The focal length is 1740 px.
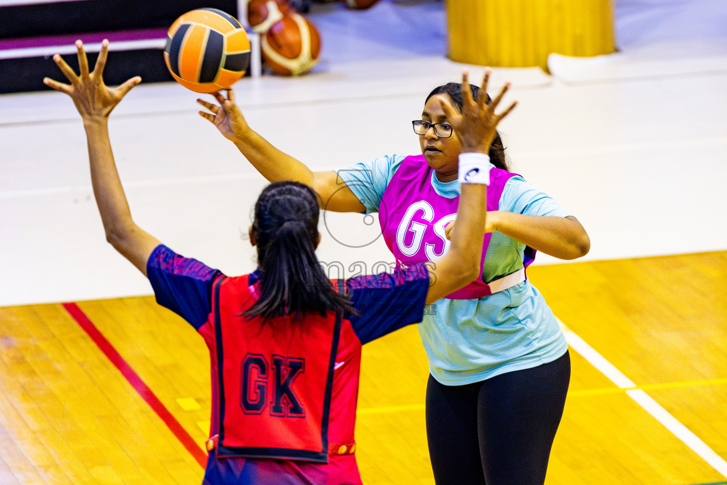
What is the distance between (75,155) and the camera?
16.1m

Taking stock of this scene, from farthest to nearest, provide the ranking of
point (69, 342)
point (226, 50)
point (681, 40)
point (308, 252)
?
1. point (681, 40)
2. point (69, 342)
3. point (226, 50)
4. point (308, 252)

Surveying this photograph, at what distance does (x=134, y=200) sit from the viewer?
45.8 ft

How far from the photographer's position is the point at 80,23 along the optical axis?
2059cm

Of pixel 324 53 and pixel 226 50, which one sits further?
pixel 324 53

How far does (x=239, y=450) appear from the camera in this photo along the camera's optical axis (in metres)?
4.01

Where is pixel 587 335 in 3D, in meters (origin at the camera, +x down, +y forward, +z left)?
(0.52, 9.75, -1.25)

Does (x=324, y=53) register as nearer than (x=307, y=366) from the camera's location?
No

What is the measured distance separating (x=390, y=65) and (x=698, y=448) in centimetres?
1436

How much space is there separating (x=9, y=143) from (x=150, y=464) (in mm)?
9605

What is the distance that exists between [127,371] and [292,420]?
532 centimetres

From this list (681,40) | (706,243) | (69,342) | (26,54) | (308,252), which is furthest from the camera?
(681,40)

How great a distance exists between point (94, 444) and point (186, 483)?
28.9 inches

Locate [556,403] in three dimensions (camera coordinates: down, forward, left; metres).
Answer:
(0.49, 5.27, -0.58)

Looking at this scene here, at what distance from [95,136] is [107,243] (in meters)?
8.41

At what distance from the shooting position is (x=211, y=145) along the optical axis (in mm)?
16625

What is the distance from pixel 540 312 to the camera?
5.41m

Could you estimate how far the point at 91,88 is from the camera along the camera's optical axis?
437 centimetres

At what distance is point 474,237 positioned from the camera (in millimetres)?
4117

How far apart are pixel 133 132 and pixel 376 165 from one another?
38.2 ft

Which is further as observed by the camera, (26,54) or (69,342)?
(26,54)

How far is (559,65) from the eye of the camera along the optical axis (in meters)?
20.2

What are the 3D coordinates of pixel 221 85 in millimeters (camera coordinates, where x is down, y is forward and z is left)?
(-600, 6668, 544)
